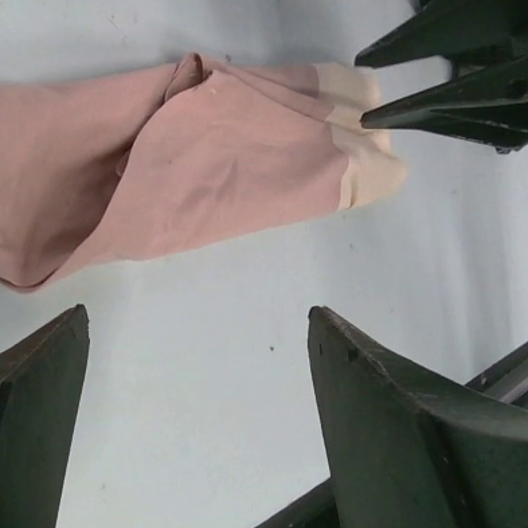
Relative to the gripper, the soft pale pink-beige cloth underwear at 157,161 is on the left.
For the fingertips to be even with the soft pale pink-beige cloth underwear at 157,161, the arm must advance 9 cm.
